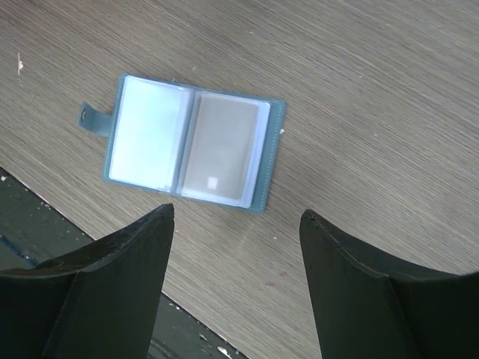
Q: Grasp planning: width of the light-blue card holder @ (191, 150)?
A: 10.0cm.
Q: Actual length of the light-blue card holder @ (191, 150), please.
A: 17.2cm.
